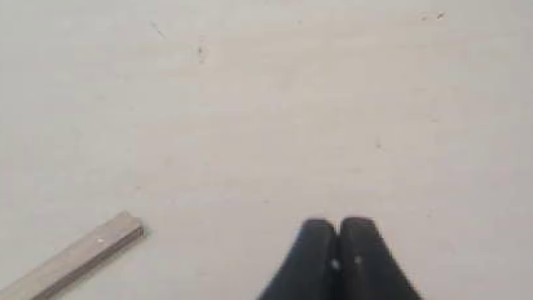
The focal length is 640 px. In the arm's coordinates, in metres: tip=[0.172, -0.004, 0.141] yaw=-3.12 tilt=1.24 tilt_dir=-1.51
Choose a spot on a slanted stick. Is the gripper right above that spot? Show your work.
Slanted stick: at (39, 287)
Spot straight below the gripper: below the picture
Offset right in the picture ≈ -0.168 m
Offset up in the picture ≈ 0.119 m
Picture right, in the arm's axes = (cos(yaw), sin(yaw)) = (cos(-3.12), sin(-3.12)) = (-1.000, -0.022)
Picture up, in the arm's axes = (-sin(yaw), cos(yaw)) = (0.022, -1.000)
Move = offset right · picture right + offset up · picture up = -0.168 · (-1.000, -0.022) + 0.119 · (0.022, -1.000) = (0.171, -0.115) m
Target = tip + move = (0.172, -0.004) + (0.171, -0.115) = (0.343, -0.119) m
Length of the move = √(0.171² + (-0.115)²) = 0.206 m
Lined up (within 0.02 m)? 0.206 ≥ 0.02, so no
